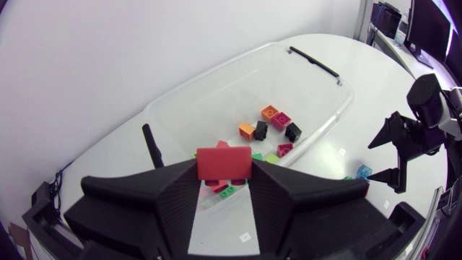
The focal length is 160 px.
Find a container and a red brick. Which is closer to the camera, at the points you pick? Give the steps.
Container: at (328, 108), depth ≈ 24.4 cm
Red brick: at (224, 162), depth ≈ 9.6 cm
Compare the depths: 9.6 < 24.4
Closer to the camera: red brick
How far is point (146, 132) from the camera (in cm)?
19.8
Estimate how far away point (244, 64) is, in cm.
27.9
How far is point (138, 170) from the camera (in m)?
0.366
